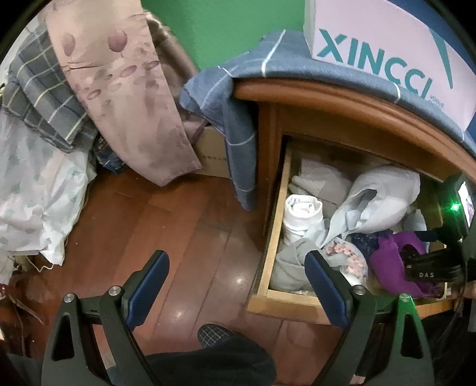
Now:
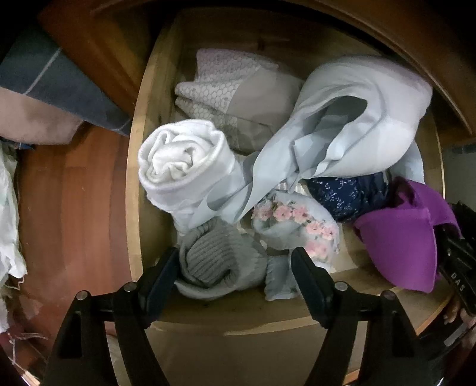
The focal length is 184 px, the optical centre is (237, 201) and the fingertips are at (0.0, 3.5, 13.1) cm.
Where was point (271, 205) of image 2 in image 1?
[333, 244]
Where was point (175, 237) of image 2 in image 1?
[281, 246]
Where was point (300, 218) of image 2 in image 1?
[347, 252]
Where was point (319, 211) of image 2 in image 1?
[357, 251]
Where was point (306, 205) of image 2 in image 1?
[351, 246]
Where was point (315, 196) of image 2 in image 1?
[355, 245]
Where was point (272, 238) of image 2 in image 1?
[332, 261]
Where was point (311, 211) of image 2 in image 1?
[353, 249]
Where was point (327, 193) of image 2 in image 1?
[362, 244]
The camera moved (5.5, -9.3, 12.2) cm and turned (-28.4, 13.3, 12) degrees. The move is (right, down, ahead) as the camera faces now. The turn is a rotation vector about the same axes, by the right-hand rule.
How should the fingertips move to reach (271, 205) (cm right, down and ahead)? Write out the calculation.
Same point in image 1: (333, 244)
Lens distortion: too large to triangulate
Depth ~ 14.1 cm
Right of the camera = (x - centre x) * depth / focal length = (271 - 237) * 14.1 / 184 = 2.6 cm
Down from the camera = (y - centre y) * depth / focal length = (205 - 201) * 14.1 / 184 = 0.3 cm
Offset = (right, down, depth) - fingertips = (2.6, 0.3, 14.1) - (0.0, 3.5, 13.1) = (2.6, -3.2, 1.0) cm
Between the fingers? no
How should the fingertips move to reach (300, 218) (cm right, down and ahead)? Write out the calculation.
Same point in image 1: (347, 252)
Lens distortion: too large to triangulate
Depth ~ 13.8 cm
Right of the camera ~ 5.0 cm
Down from the camera ~ 1.4 cm
Offset = (right, down, depth) - fingertips = (5.0, 1.4, 13.8) - (0.0, 3.5, 13.1) = (5.0, -2.1, 0.7) cm
Between the fingers? no
